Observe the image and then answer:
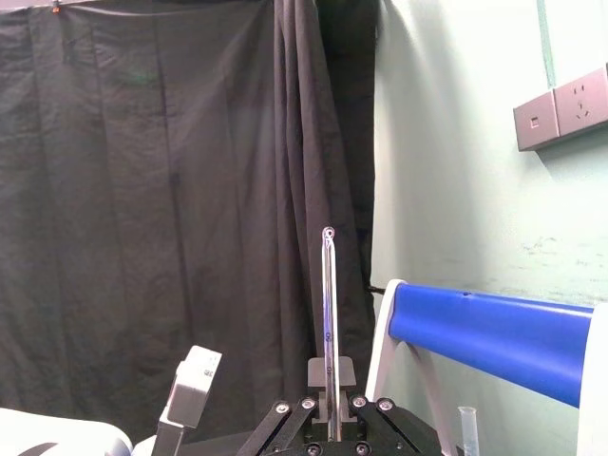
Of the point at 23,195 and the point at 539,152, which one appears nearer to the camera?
the point at 539,152

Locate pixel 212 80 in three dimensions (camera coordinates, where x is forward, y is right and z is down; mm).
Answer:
(1170, -300, -484)

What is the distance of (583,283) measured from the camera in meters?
0.647

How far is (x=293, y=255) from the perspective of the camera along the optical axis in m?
1.008

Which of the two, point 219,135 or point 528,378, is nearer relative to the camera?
point 528,378

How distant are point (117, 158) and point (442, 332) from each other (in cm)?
108.7

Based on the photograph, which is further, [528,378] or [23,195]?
[23,195]

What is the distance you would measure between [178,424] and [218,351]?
92.4cm

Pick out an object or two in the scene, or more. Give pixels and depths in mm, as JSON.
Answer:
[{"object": "black curtain", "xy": [143, 238], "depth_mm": 1135}, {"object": "grey socket plate", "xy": [562, 106], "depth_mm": 622}]

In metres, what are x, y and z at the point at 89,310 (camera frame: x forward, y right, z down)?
(1.117, -0.656, 0.229)

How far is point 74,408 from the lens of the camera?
1103mm

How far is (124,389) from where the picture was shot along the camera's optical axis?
1.115 m

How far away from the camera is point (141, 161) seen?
1.141 m

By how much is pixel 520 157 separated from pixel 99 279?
1.160 meters

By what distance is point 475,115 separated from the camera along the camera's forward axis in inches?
34.04

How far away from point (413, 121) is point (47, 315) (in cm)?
123.5

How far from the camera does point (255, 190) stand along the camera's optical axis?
1.158 meters

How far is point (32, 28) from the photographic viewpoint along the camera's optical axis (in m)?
1.154
